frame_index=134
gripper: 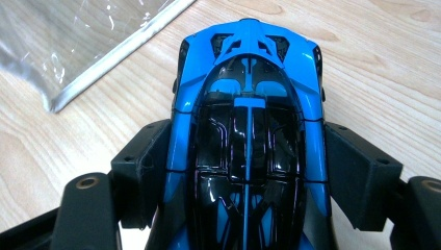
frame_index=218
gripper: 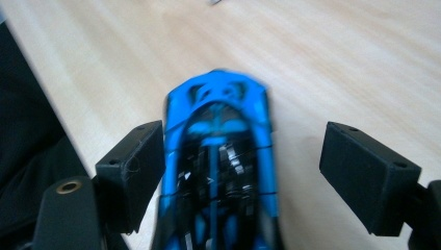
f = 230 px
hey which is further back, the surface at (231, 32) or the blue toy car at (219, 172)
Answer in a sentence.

That's the surface at (231, 32).

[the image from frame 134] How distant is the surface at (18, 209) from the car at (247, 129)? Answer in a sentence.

I get 16.1 cm.

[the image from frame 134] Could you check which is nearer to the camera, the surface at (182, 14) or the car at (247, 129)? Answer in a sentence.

Pretty sure it's the car at (247, 129).

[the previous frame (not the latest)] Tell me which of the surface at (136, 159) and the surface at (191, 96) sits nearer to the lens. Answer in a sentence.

I'd say the surface at (136, 159).

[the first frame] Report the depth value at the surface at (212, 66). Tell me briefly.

Approximately 8.8 cm.

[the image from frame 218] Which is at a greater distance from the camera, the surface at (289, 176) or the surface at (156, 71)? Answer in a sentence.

The surface at (156, 71), it's more distant.

